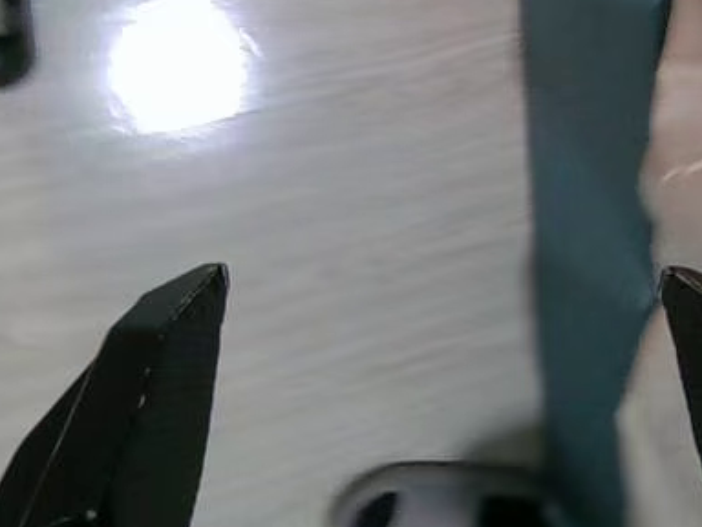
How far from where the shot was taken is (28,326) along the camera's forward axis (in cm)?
67.3

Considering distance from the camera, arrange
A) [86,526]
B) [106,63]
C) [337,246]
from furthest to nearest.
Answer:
[337,246] → [106,63] → [86,526]

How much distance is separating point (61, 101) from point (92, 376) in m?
0.571

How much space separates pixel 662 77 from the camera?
47.1cm

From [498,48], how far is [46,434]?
2.127ft

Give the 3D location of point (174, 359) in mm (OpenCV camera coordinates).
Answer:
(-20, 11, 88)

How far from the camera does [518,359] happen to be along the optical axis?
82.7 cm

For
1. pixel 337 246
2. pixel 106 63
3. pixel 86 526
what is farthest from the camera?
pixel 337 246

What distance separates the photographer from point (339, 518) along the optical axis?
830mm

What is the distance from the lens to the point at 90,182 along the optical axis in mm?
628

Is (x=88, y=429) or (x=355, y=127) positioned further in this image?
(x=355, y=127)

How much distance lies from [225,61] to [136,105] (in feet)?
0.267

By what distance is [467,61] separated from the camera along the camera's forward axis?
663 millimetres

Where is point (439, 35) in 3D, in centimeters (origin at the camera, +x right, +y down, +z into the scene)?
(7.9, -20.4, 64.6)

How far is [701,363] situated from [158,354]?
0.069m

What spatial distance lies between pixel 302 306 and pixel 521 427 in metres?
0.311

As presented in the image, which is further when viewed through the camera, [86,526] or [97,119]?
[97,119]

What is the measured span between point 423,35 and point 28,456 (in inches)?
24.29

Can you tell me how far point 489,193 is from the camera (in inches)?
28.36

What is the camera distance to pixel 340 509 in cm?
82.2

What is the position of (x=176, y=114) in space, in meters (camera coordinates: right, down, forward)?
(-0.146, -0.125, 0.620)

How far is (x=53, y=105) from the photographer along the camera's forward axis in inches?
23.45
